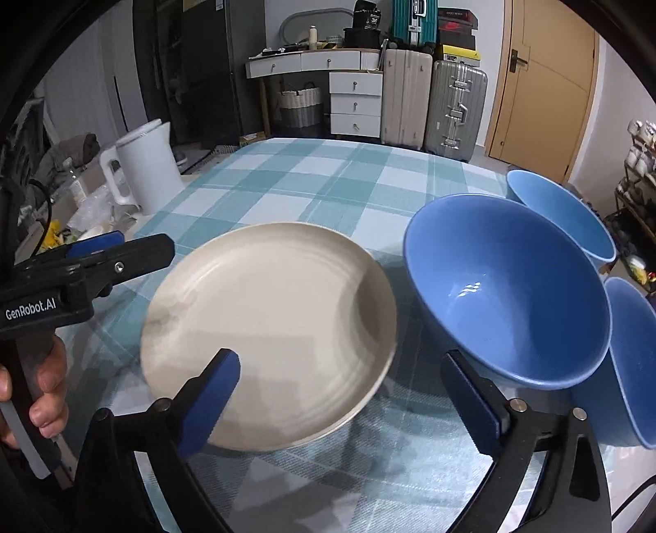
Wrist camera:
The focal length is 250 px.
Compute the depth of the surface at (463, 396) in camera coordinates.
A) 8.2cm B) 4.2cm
A) 8.2cm
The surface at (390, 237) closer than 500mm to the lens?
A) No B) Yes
B) Yes
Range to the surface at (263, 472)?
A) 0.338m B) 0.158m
B) 0.158m
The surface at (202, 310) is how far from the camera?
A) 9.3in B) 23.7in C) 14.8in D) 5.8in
A) 9.3in
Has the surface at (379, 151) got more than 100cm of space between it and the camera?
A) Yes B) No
B) No
